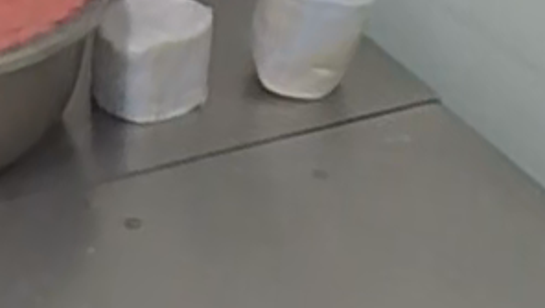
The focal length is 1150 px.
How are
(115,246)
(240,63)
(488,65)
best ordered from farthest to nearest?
(488,65), (240,63), (115,246)

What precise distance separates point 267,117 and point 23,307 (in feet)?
0.942

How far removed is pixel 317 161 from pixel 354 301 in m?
0.134

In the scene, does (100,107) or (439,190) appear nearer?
(439,190)

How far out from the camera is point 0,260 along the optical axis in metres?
0.743

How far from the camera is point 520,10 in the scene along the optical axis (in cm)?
108.3

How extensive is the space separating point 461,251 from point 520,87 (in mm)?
453

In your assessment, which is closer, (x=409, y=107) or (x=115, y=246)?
(x=115, y=246)

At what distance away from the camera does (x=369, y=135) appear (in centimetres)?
86.0

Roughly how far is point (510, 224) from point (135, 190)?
26.2cm

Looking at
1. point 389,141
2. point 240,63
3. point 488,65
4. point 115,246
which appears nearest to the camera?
point 115,246

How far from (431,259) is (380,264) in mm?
37

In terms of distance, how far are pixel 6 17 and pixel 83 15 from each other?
5.1 centimetres

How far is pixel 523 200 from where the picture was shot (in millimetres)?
844

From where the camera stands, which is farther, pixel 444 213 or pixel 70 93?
pixel 70 93

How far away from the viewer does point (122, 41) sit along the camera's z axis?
2.848 ft

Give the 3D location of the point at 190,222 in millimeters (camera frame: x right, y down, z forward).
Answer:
(-55, 46, 776)

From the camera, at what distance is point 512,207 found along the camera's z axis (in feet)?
2.731

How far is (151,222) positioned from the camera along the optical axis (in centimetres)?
77.9

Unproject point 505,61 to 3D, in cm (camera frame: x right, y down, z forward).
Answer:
(23.3, -9.3, 118.2)

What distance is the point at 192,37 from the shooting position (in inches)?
35.18

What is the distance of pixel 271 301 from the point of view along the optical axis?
71.7cm

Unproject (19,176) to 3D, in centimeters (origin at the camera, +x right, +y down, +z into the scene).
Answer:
(-18.0, 1.6, 80.6)
